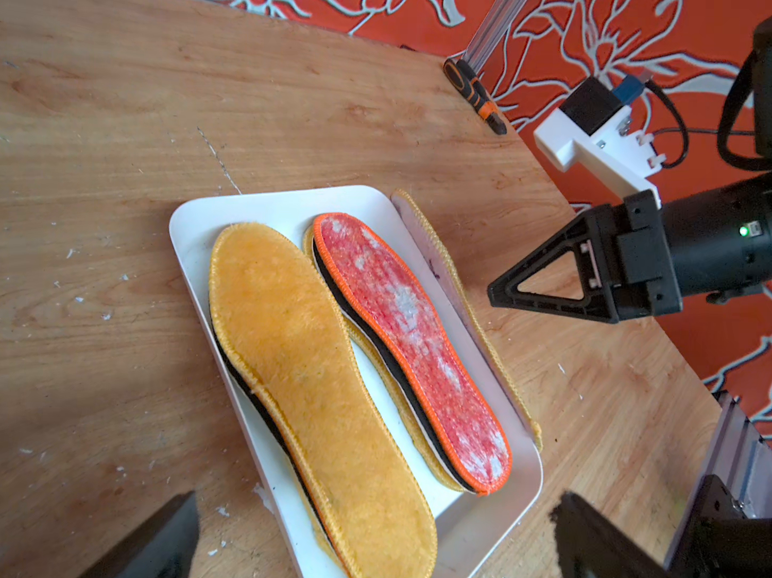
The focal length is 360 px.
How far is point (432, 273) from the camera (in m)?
0.307
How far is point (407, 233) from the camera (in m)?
0.317
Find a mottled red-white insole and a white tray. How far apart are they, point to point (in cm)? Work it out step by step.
Mottled red-white insole: pixel (378, 283), depth ≈ 29.1 cm
White tray: pixel (473, 520), depth ≈ 24.9 cm
Difference in the image plane ≈ 17.0 cm
Depth difference = 29.1 - 24.9 = 4.2 cm
Distance = √(difference in the image plane² + depth difference²) = √(17.0² + 4.2²) = 17.5 cm
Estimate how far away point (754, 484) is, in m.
0.470
